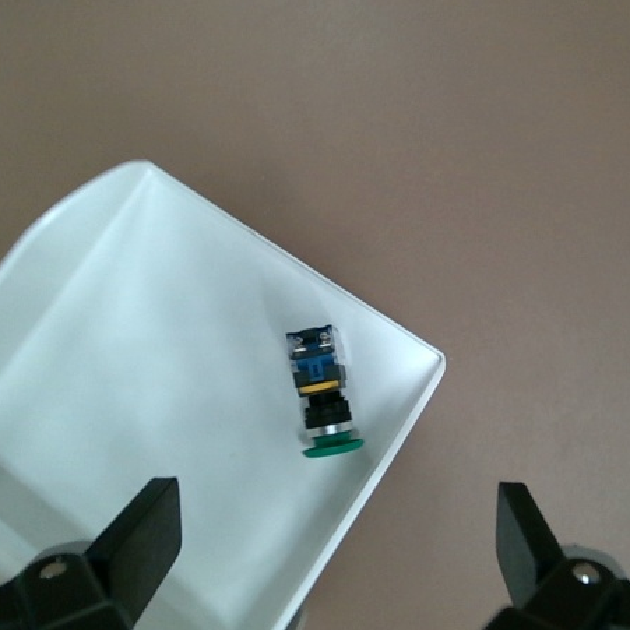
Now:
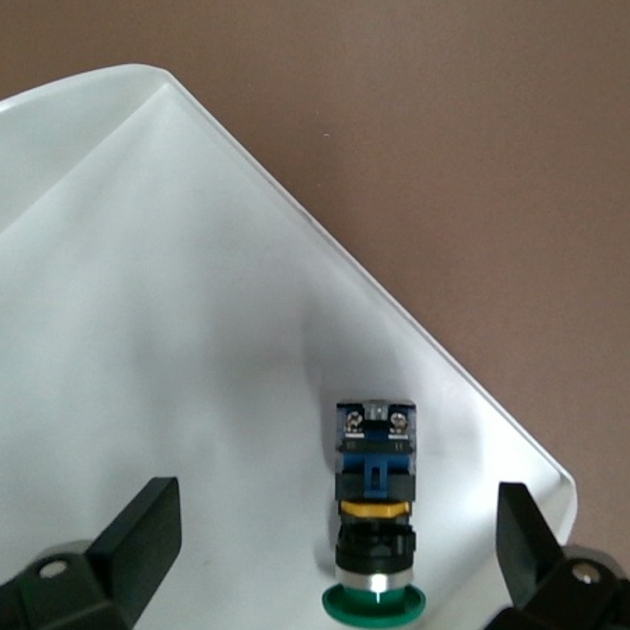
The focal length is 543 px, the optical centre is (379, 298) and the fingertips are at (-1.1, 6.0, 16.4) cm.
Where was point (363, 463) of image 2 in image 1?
[307, 363]
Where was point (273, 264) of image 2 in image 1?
[237, 267]
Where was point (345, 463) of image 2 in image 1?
[297, 365]
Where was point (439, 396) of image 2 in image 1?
[352, 321]
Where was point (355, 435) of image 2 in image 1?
[299, 349]
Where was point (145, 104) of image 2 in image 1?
[138, 187]
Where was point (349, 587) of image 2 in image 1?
[316, 436]
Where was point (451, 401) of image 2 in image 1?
[360, 322]
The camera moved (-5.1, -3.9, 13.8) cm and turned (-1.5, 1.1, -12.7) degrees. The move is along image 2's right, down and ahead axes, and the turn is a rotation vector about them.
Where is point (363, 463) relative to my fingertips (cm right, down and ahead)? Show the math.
Same point in image 1: (307, 363)
Lens distortion: small
Without the rotation = (307, 363) rotated by (1.5, -1.1, 12.7) degrees = (286, 330)
Shift in y = 330 - 463 = -133 px
Pixels from centre = 330 - 298 = 32 px
Depth = (focal length · move down - pixels from centre · move ahead) / shift = (543 · (-3.9) - 32 · 13.8) / (-133) = (-2117.7 - 441.6) / (-133) = -2559.3 / (-133) = 19.2 cm
Right of the camera = (x - centre x) · depth / focal length = (363 - 379) · 19.2 / 543 = -0.6 cm
Down from the camera = (y - centre y) · depth / focal length = (463 - 298) · 19.2 / 543 = 5.8 cm
From the fingertips = (right, down, depth) - fingertips = (-0.6, 5.8, 19.2) - (-1.1, 6.0, 16.4) = (0.5, -0.2, 2.8) cm
Would the fingertips close on that exact spot? no
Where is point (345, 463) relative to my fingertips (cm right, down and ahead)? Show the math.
Same point in image 1: (297, 365)
Lens distortion: small
Without the rotation = (297, 365) rotated by (1.5, -1.1, 12.7) degrees = (275, 330)
Shift in y = 330 - 463 = -133 px
Pixels from centre = 330 - 298 = 32 px
Depth = (focal length · move down - pixels from centre · move ahead) / shift = (543 · (-3.9) - 32 · 13.8) / (-133) = (-2117.7 - 441.6) / (-133) = -2559.3 / (-133) = 19.2 cm
Right of the camera = (x - centre x) · depth / focal length = (345 - 379) · 19.2 / 543 = -1.2 cm
Down from the camera = (y - centre y) · depth / focal length = (463 - 298) · 19.2 / 543 = 5.8 cm
From the fingertips = (right, down, depth) - fingertips = (-1.2, 5.8, 19.2) - (-1.1, 6.0, 16.4) = (-0.1, -0.2, 2.8) cm
Would the fingertips close on that exact spot? no
